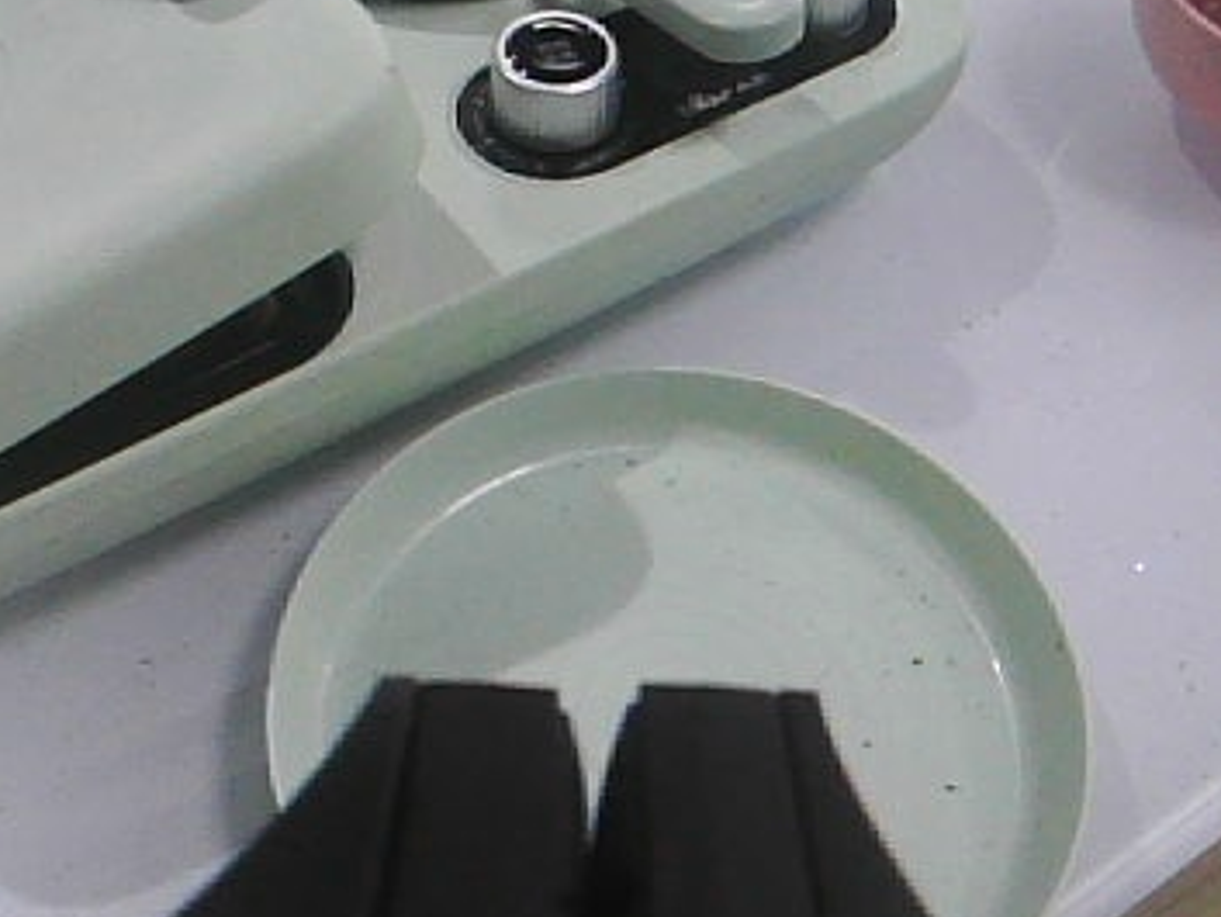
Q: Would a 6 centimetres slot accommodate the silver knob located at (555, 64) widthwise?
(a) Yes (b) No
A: (a) Yes
